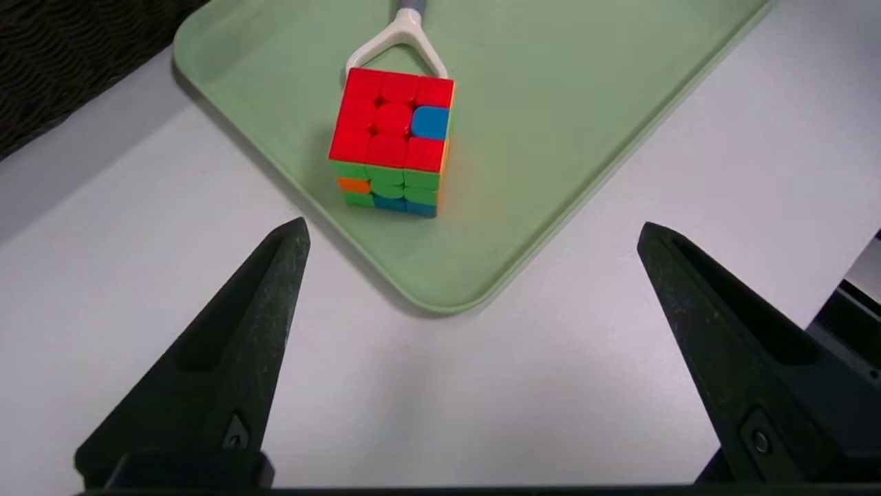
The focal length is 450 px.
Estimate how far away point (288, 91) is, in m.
0.289
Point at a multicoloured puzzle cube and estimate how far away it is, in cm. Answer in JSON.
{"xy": [387, 156], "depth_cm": 21.3}
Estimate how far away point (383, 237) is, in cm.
26.1
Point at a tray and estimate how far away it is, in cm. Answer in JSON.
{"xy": [573, 69], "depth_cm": 29.7}
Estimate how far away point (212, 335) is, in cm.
8.1
